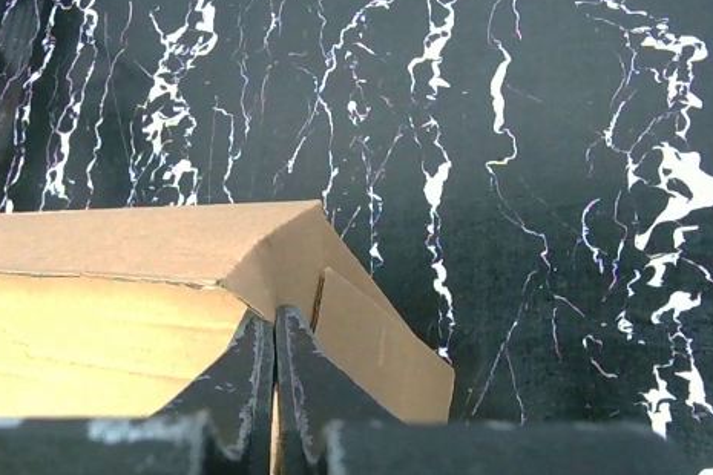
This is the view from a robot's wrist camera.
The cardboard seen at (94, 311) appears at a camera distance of 20.2 centimeters.
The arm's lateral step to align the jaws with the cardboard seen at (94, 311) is 6.2 centimeters left.
